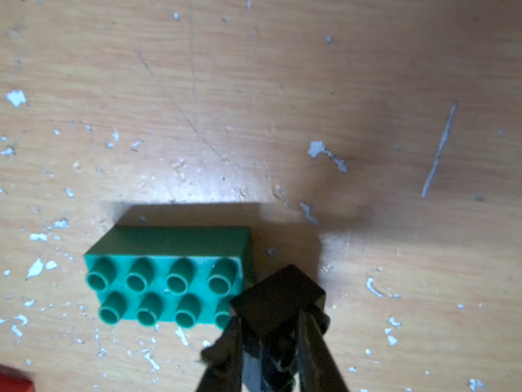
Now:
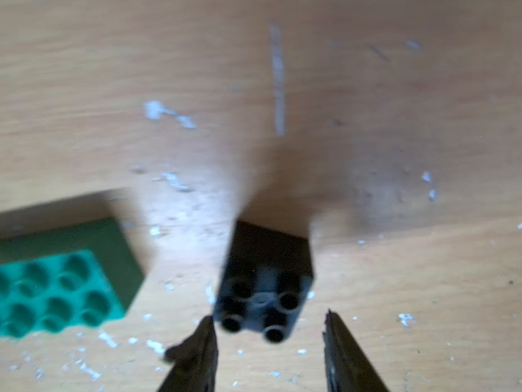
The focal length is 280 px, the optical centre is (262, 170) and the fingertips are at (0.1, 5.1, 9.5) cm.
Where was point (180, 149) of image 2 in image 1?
[325, 187]
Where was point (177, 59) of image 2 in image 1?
[354, 111]
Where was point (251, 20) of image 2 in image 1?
[434, 96]
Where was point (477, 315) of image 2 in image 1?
out of view
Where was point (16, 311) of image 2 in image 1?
[150, 299]
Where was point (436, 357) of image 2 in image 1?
out of view
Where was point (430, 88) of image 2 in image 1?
out of view
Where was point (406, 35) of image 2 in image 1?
out of view
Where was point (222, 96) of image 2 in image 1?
[382, 151]
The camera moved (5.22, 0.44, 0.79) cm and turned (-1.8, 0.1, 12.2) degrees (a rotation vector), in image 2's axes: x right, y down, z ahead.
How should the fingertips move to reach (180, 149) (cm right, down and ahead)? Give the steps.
Match in image 1: (325, 187)
Lens distortion: small
Corrected for the turn = (325, 187) rotated by (1.8, -0.1, -12.2) degrees = (326, 165)
Disparity in x = 326 - 180 = 146 px
Pixels from centre = 326 - 262 = 64 px
Depth = (focal length * move right - pixels from centre * move ahead) / disparity = (280 * 5.22 - 64 * 0.79) / 146 = (1461.6 - 50.56) / 146 = 1411.04 / 146 = 9.7 cm
Right of the camera = (x - centre x) * depth / focal length = (180 - 262) * 9.7 / 280 = -2.8 cm
Down from the camera = (y - centre y) * depth / focal length = (149 - 170) * 9.7 / 280 = -0.7 cm
From the fingertips = (right, down, depth) - fingertips = (-2.8, -0.7, 9.7) - (0.1, 5.1, 9.5) = (-2.9, -5.8, 0.2) cm
Between the fingers? no
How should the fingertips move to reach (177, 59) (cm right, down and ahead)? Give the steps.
Match in image 1: (354, 111)
Lens distortion: small
Corrected for the turn = (354, 111) rotated by (1.8, -0.1, -12.2) degrees = (339, 84)
Disparity in x = 339 - 177 = 162 px
Pixels from centre = 339 - 262 = 77 px
Depth = (focal length * move right - pixels from centre * move ahead) / disparity = (280 * 5.22 - 77 * 0.79) / 162 = (1461.6 - 60.83) / 162 = 1400.77 / 162 = 8.6 cm
Right of the camera: about -2.6 cm
Down from the camera: about -3.2 cm
From the fingertips = (right, down, depth) - fingertips = (-2.6, -3.2, 8.6) - (0.1, 5.1, 9.5) = (-2.7, -8.3, -0.9) cm
Between the fingers? no
